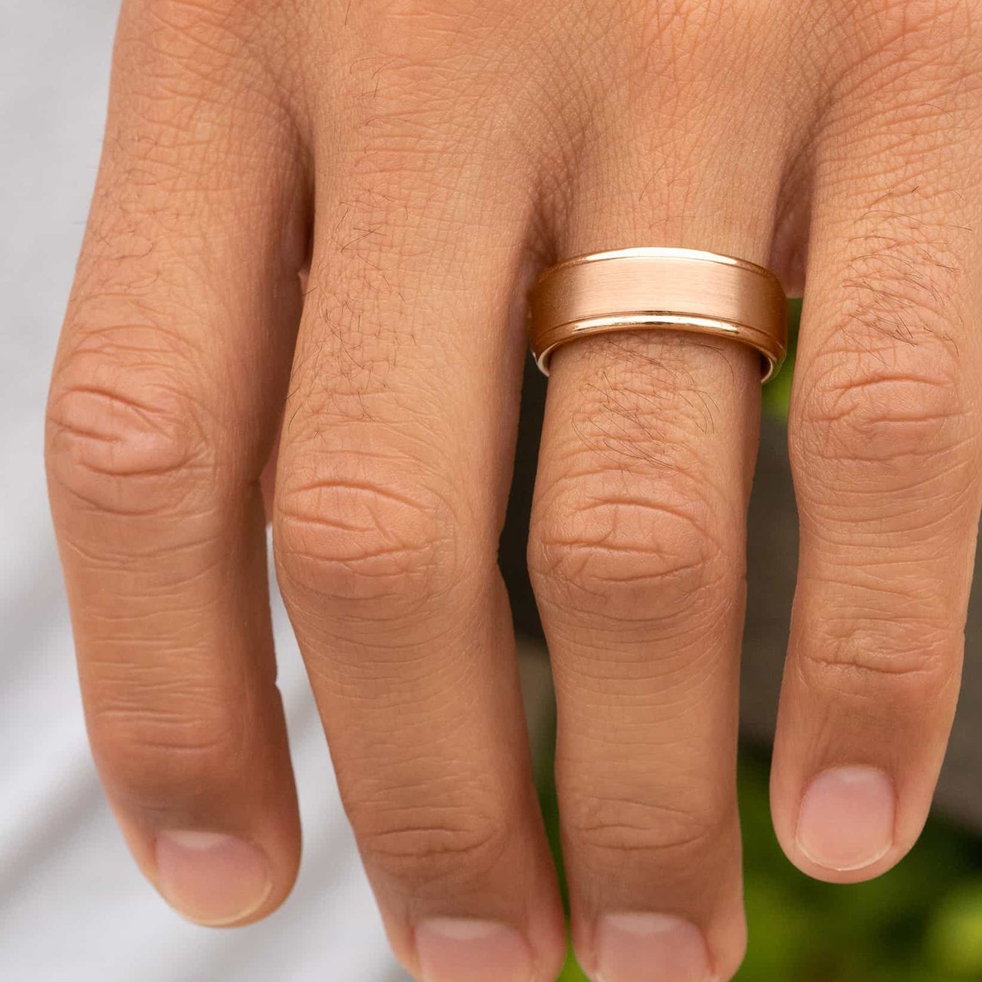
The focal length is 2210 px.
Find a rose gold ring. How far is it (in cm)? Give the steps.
Location: (659, 300)
Opposite edges: (529, 298), (787, 306)
Apparent span = √((787 - 529)² + (306 - 298)²) = 258 px
Actual span ≈ 2.3 cm
Depth = focal length · actual span / apparent span = 2210 · 2.3 / 258 = 19.7 cm
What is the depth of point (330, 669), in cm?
20.1
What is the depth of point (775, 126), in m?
0.201
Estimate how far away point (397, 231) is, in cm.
19.8
